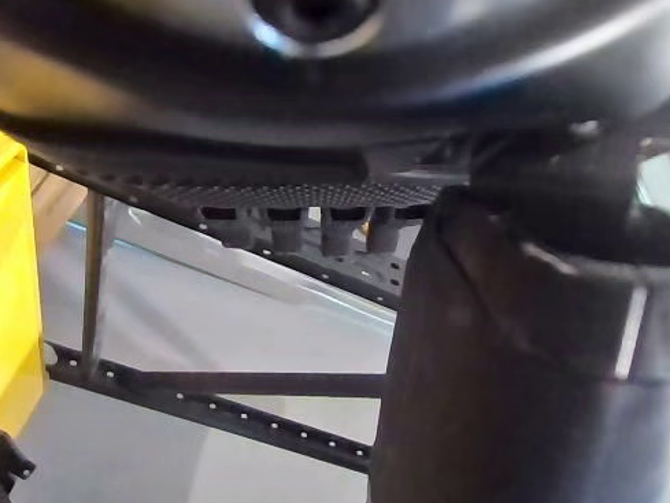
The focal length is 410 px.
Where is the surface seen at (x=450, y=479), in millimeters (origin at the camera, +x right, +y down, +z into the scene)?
(18, 36, 64)

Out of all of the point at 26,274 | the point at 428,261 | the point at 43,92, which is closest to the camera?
the point at 43,92

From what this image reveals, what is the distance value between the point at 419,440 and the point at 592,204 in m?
0.045

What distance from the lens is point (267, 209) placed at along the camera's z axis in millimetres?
85

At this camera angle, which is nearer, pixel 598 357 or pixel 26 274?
pixel 598 357

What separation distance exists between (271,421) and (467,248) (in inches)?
26.47

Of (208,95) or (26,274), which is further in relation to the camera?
(26,274)

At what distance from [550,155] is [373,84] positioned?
0.027 meters

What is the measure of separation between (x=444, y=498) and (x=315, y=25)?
0.069m

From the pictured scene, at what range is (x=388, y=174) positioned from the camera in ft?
0.199

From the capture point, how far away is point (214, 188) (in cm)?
6.7

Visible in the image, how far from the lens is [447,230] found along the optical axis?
0.209 feet

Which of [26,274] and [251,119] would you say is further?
[26,274]

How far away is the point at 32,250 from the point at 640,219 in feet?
1.389

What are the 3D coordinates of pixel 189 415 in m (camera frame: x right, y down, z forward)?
(-0.228, 0.261, 0.627)

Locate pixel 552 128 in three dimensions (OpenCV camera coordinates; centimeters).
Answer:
(2.8, -1.5, 5.5)

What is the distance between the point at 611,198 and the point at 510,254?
0.051 feet

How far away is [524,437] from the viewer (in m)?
0.056

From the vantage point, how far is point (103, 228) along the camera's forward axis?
14.65 inches

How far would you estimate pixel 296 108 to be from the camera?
4.9 centimetres

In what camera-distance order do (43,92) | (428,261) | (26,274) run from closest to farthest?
(43,92), (428,261), (26,274)

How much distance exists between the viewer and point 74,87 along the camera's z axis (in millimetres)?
46

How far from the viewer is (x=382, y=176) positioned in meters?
0.061
